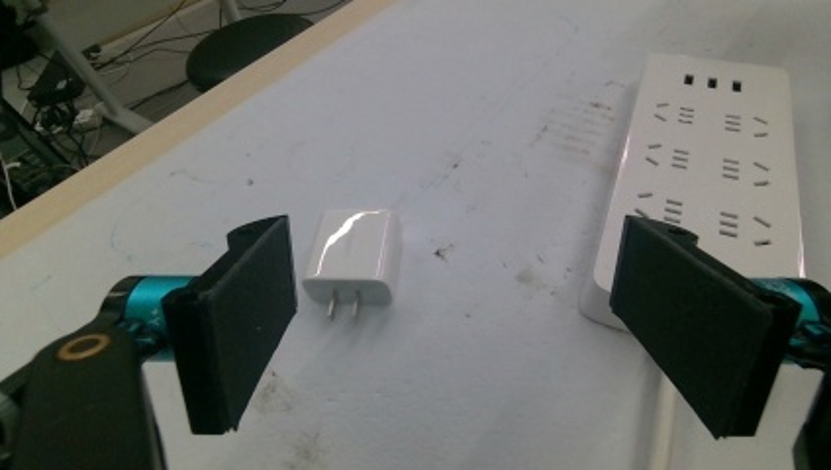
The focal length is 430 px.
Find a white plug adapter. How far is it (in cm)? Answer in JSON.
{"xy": [353, 269], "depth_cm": 22.0}
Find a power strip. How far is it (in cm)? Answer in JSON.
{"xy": [708, 161], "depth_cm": 23.8}
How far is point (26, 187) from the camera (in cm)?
118.3
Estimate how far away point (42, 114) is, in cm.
153.7
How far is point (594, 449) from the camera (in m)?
0.181
